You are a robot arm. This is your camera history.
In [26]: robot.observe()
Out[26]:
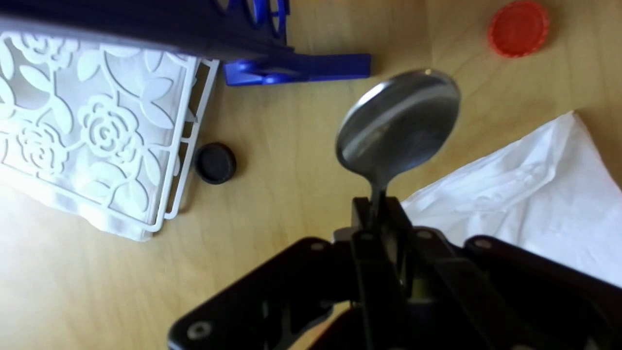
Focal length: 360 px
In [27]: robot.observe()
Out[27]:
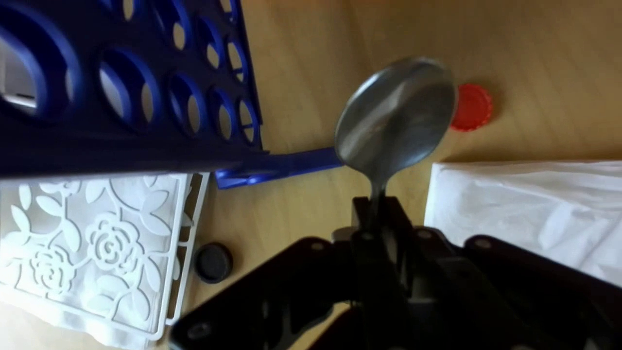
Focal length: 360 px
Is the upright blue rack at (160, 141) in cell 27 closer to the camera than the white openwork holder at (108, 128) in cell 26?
yes
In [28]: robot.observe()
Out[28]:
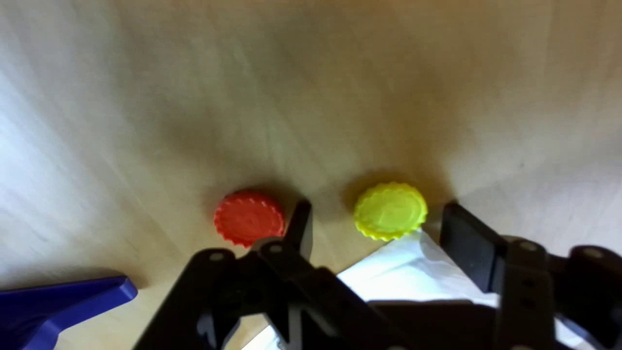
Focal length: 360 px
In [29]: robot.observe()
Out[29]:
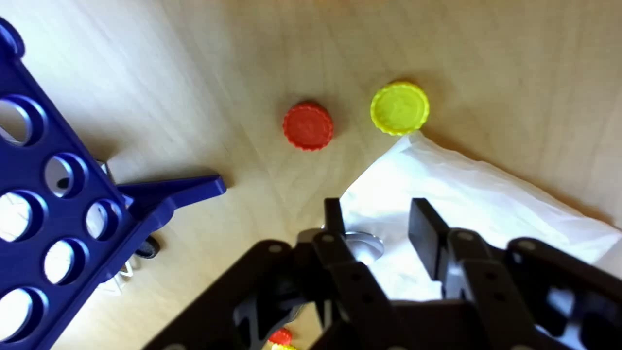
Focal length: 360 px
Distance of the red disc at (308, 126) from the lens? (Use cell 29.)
22.2cm
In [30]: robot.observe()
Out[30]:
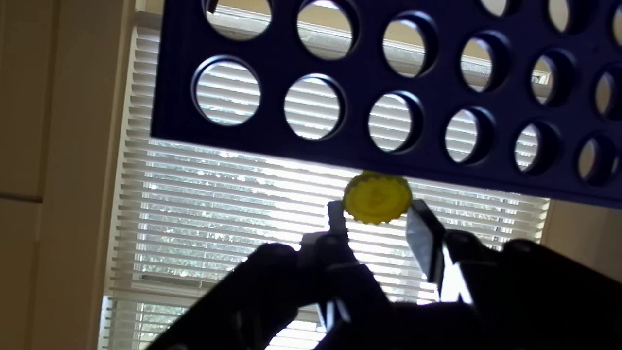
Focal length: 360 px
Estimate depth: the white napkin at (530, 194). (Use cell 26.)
23.3cm
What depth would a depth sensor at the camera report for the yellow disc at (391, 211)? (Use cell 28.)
15.5cm
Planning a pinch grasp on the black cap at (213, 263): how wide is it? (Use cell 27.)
3.2cm
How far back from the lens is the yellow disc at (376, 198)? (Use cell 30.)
16.2cm
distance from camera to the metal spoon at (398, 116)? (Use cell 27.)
13.6cm
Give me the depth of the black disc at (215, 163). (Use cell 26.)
26.9cm
